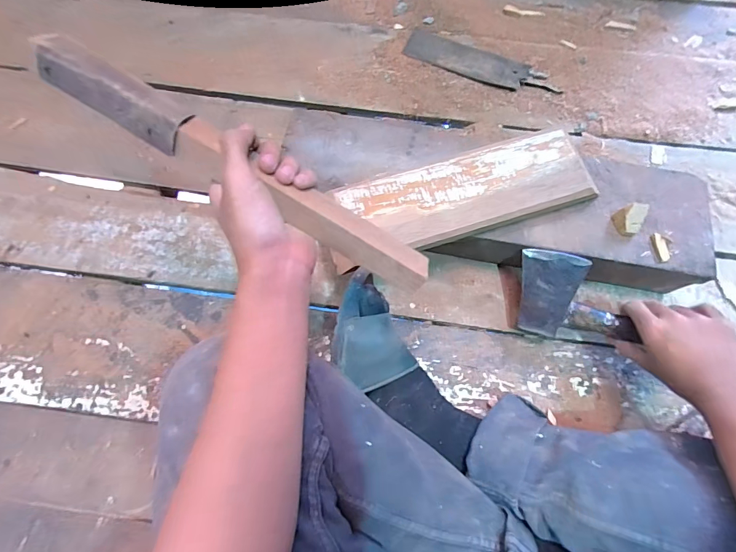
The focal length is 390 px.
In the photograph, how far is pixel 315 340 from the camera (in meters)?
0.532

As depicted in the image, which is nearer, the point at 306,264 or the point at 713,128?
the point at 306,264

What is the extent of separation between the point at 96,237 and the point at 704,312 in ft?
2.604

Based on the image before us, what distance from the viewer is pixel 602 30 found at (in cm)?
70.6

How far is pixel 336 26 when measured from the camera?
70.4 cm

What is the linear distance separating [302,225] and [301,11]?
1.999 feet

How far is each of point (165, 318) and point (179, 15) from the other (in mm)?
584

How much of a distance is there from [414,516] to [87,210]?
1.971 feet

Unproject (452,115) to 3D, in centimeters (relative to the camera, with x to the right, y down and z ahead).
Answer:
(14.3, -27.2, 65.4)

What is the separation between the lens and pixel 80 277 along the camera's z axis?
55.5 cm

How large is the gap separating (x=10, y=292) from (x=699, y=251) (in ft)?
3.036

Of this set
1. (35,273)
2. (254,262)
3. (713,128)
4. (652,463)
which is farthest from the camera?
(713,128)

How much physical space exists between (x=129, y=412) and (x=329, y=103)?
0.555m

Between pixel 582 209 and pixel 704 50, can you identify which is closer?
pixel 582 209

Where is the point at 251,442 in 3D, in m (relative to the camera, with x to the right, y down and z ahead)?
(-0.073, 0.105, 0.243)

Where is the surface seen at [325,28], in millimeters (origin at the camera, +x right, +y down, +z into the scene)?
(-77, -452, 706)

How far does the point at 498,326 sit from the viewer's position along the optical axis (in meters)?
0.546

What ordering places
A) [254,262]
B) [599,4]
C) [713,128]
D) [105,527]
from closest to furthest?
[254,262] < [105,527] < [713,128] < [599,4]

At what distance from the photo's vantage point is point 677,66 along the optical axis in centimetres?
69.4

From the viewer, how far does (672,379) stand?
40.6 cm

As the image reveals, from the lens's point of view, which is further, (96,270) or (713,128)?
(713,128)

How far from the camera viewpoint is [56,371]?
517mm

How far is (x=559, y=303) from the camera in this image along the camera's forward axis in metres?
0.493
